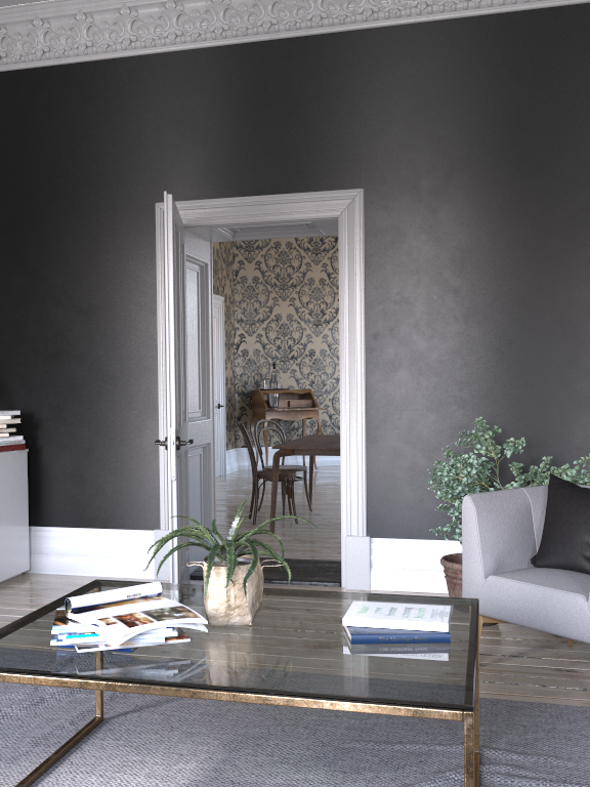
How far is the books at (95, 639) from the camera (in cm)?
265.9
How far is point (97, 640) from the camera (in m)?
2.656
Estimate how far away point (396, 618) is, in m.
2.770
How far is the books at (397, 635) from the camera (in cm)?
272.1
